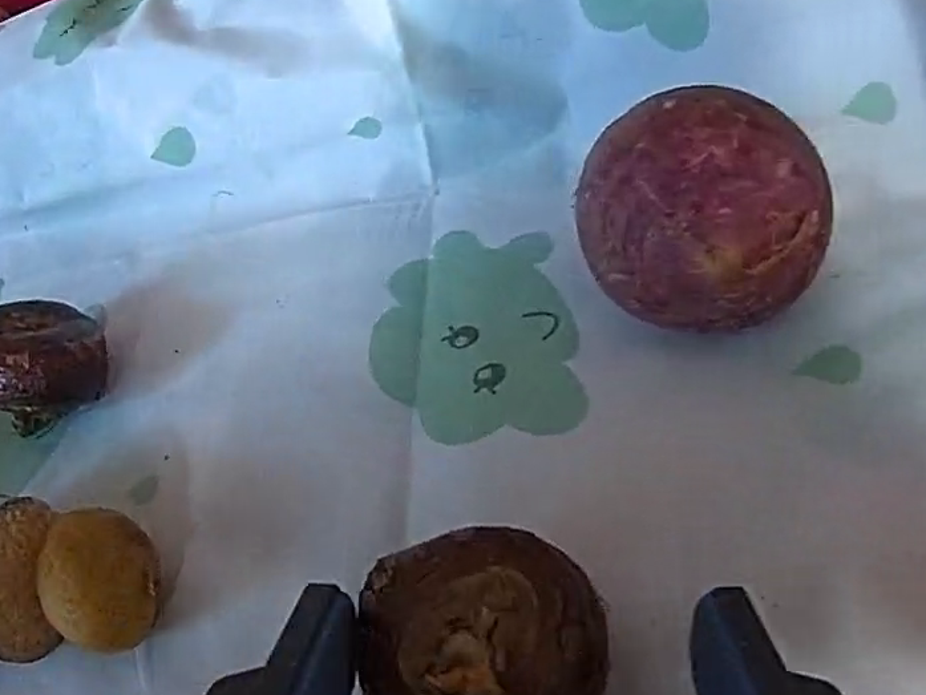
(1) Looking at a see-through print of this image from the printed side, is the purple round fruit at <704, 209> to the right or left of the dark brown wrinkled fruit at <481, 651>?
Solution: right
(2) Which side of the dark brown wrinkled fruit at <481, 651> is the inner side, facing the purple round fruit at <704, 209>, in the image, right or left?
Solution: right
